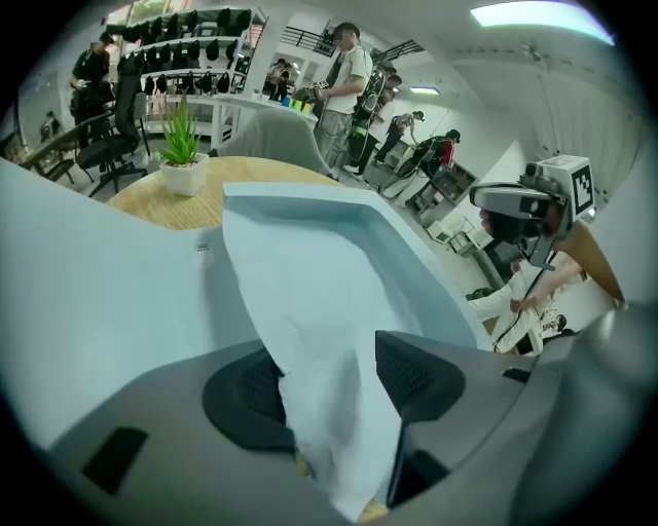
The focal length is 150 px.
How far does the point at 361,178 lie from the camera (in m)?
2.75

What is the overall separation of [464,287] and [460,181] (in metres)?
1.90

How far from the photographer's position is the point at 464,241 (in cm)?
264.8

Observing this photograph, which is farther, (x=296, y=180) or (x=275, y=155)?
(x=275, y=155)

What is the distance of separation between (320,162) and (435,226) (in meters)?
2.67

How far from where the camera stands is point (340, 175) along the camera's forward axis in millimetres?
2506

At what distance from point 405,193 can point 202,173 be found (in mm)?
3022

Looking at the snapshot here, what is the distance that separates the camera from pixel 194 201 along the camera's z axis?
0.540 ft

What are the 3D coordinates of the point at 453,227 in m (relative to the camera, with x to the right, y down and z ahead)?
(2.491, -0.648, 2.627)

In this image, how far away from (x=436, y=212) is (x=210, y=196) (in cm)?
313.5

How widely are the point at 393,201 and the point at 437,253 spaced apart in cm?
126.0

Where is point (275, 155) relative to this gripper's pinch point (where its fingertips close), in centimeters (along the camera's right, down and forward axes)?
(-27.9, -55.9, 53.6)

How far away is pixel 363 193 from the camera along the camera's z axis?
9.10 inches

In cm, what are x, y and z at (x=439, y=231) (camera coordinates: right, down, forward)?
(192.8, -49.5, 240.5)

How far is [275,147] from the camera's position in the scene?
617 mm

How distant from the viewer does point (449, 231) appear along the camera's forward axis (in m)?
2.46

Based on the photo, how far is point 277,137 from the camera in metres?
0.59

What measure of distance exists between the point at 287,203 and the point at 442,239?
10.679 feet

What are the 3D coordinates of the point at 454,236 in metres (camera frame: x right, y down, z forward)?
(2.677, -0.490, 2.809)

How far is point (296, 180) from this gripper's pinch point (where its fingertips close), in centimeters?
29.9

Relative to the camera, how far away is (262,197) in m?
0.14
